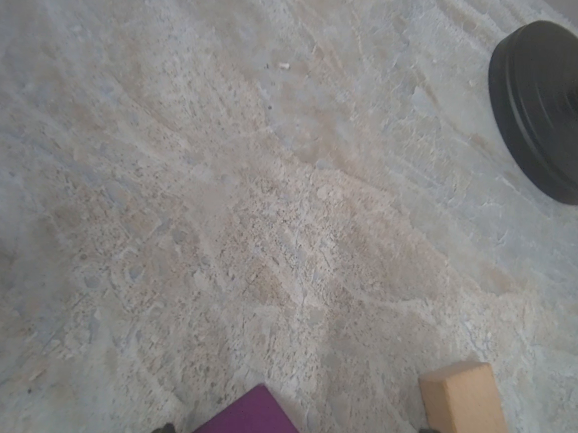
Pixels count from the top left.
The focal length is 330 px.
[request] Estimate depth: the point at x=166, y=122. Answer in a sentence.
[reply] The estimated depth of the point at x=166, y=122 from the camera is 138 mm.
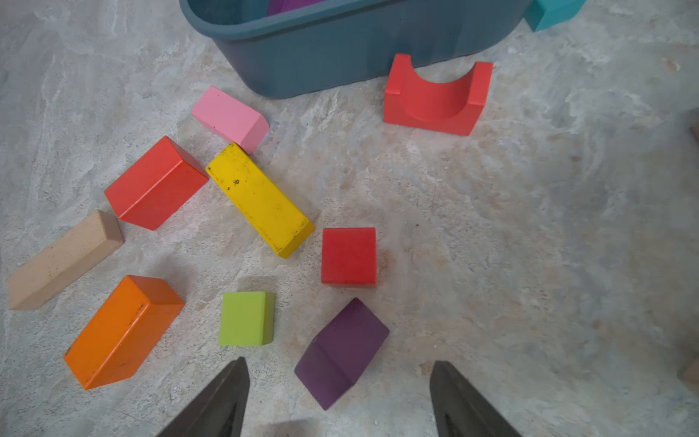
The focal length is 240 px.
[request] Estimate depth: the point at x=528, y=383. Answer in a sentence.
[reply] The estimated depth of the point at x=528, y=383 from the camera is 132 mm.
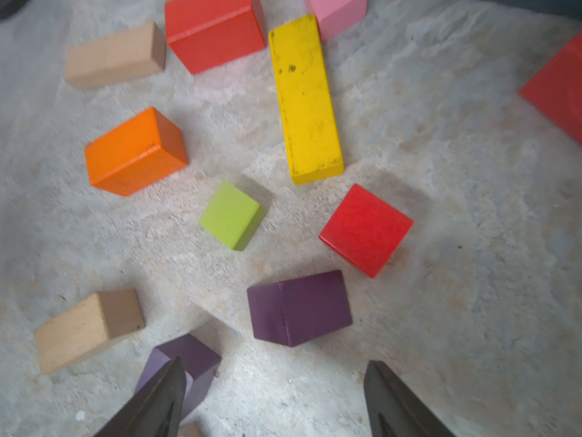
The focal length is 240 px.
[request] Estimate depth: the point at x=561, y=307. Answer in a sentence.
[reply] The estimated depth of the point at x=561, y=307 from the camera is 118 mm.
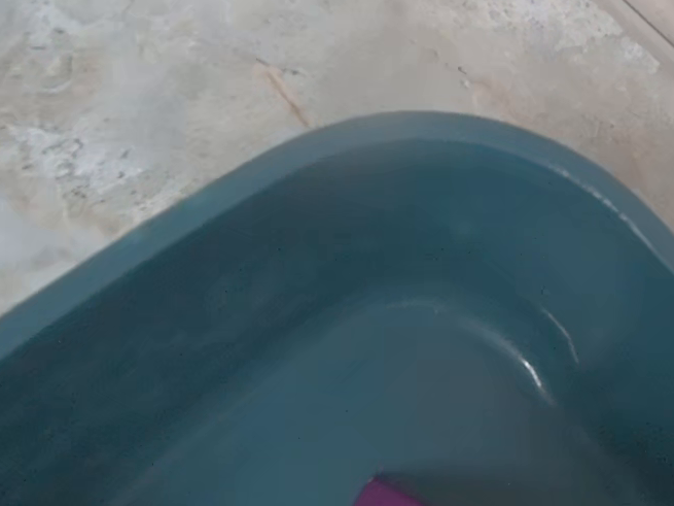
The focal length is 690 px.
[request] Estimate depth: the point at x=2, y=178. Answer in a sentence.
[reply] The estimated depth of the point at x=2, y=178 from the camera is 202 mm.
